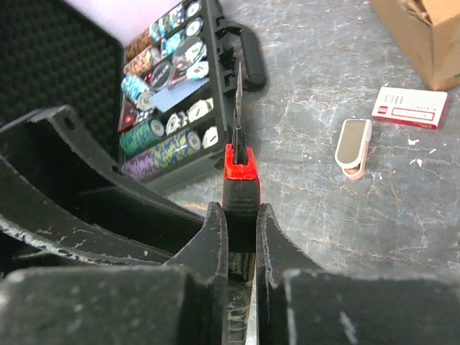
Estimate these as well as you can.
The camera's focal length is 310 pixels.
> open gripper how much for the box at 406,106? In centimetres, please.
Just about 4.0cm.
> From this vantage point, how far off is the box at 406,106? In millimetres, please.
344mm.
